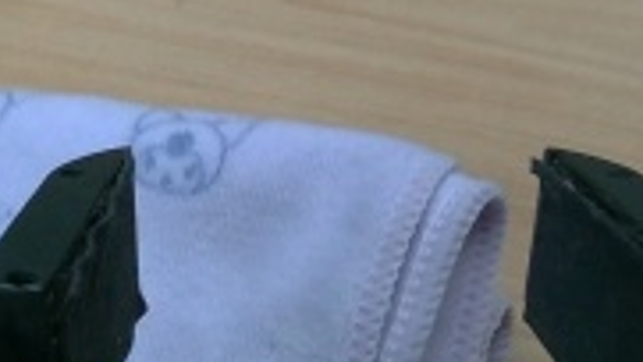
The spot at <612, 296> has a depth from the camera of 0.09 metres.
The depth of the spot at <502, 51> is 0.24 metres.
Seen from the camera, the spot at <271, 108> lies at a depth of 0.23 metres.
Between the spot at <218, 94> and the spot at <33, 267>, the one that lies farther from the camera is the spot at <218, 94>.
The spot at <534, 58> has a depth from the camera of 0.23 metres.
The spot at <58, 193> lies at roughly 0.09 metres from the camera.
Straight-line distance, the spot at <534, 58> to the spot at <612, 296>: 0.16 metres.
